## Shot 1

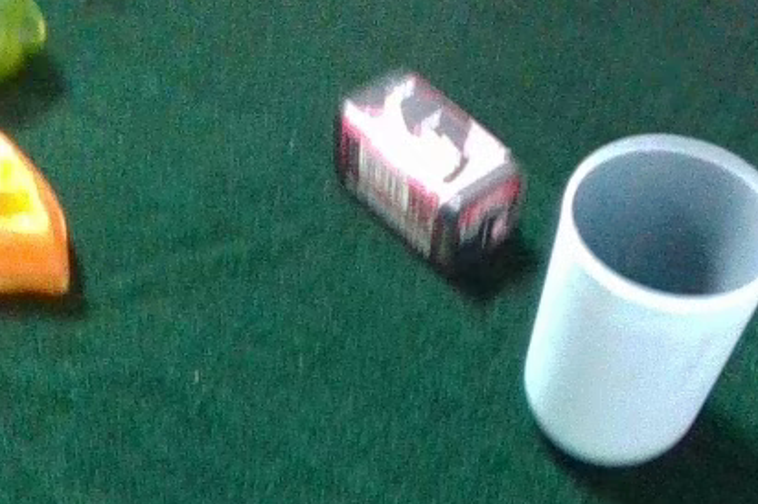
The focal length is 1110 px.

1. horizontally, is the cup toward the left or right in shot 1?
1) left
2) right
2) right
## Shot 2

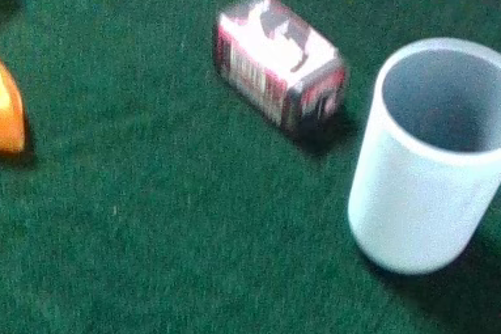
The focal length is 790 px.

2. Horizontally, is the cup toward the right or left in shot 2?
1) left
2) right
2) right
